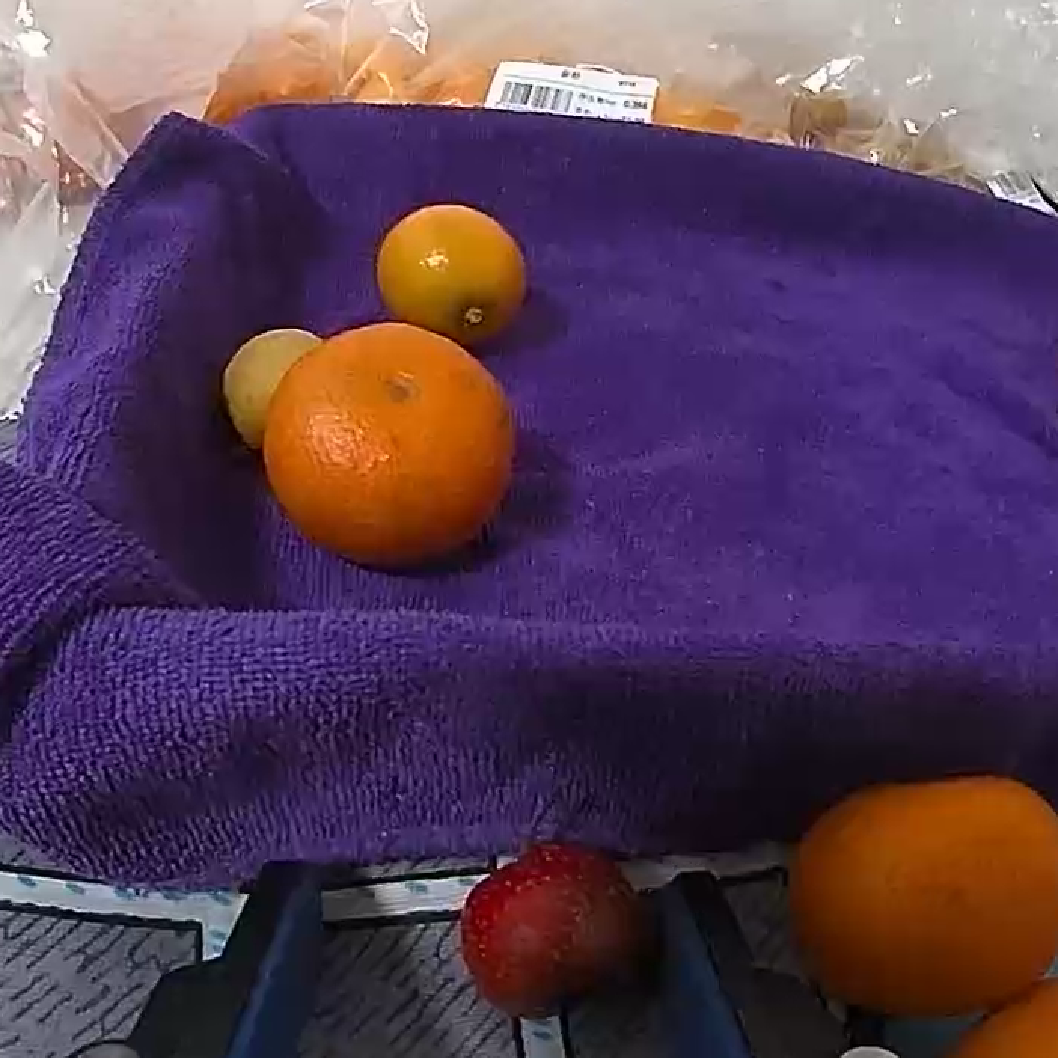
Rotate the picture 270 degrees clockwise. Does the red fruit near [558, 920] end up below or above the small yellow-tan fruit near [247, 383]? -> above
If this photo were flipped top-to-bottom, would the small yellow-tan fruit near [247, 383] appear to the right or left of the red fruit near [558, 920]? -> left
